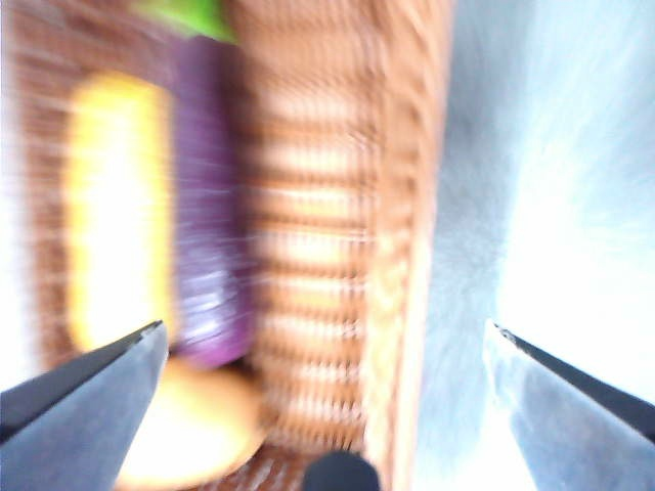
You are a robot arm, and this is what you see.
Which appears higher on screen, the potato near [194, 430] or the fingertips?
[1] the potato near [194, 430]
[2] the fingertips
2

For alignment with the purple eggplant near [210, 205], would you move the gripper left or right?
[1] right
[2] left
2

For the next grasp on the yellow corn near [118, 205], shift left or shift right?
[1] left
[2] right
1

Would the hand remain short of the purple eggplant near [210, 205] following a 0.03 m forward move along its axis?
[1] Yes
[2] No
1

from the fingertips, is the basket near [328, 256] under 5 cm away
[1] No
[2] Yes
1

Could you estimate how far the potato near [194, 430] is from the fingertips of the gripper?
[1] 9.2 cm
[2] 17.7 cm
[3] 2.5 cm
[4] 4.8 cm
4

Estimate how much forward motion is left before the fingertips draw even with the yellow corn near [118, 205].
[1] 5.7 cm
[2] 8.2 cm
2

